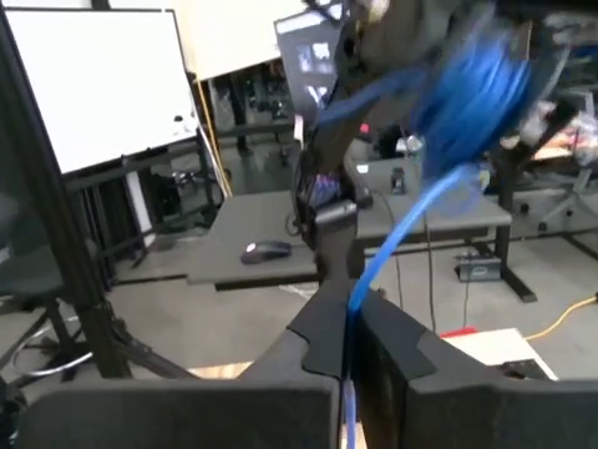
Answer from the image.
Question: Would the point at [284, 240] be farther from the viewpoint than the point at [163, 207]? Return a boolean.
Answer: False

Question: Say which is nearer to the lens: the point at [244, 102] or the point at [421, 316].
Answer: point at [421, 316]

Question: What is the distance between the point at [244, 102] and the point at [284, 240], measured point to point in cm? Digits only.
Answer: 271

Question: Which of the two, the point at [222, 248] or the point at [566, 221], is further from the camera?
Answer: point at [566, 221]

Question: Work out how far the point at [244, 178] is from the camera's viewpoint. Use cm. Digits only.
Answer: 356

